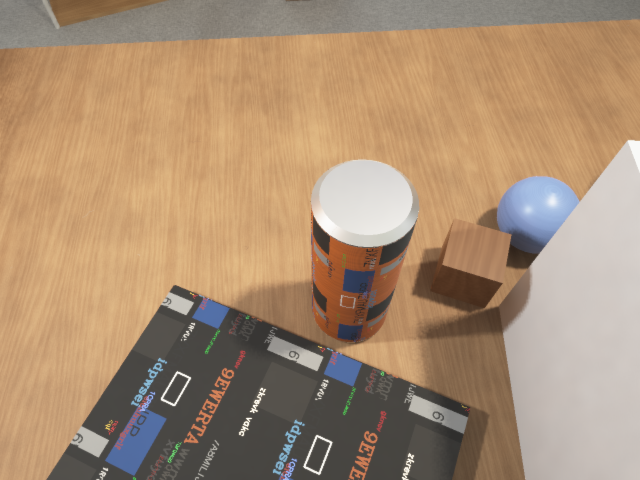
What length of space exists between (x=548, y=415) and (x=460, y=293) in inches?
3.98

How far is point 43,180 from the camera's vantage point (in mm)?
407

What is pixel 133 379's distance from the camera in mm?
304

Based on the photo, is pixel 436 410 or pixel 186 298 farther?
pixel 186 298

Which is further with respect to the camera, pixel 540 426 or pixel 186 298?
pixel 186 298

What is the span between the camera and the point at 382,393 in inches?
11.84

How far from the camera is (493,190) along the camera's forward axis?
40.6 cm

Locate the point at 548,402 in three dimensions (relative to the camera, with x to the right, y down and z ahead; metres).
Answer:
(0.125, 0.089, 0.266)

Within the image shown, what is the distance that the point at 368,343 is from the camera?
13.18 inches

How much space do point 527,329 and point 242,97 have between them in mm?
322

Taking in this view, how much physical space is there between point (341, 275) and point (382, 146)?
21.0cm

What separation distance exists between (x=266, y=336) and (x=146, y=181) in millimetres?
181

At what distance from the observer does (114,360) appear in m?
0.327

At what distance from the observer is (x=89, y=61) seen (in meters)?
0.488

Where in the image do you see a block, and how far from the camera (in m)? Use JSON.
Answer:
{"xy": [471, 263], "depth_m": 0.323}

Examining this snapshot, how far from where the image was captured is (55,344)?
0.332 metres

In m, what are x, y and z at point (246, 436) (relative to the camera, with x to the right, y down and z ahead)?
(-0.043, 0.116, 0.287)

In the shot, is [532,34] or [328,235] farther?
[532,34]
